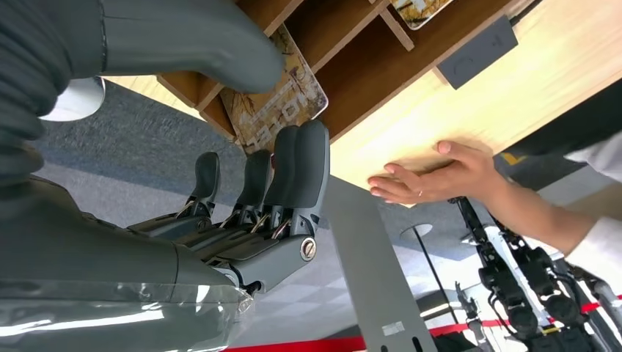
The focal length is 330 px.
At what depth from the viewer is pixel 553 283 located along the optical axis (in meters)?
1.81

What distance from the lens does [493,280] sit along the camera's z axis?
2.17 m

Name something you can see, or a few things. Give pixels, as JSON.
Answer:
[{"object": "patterned card", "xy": [282, 103]}]

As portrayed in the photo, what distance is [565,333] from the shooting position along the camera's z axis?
1.66 meters

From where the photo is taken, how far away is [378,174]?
496mm
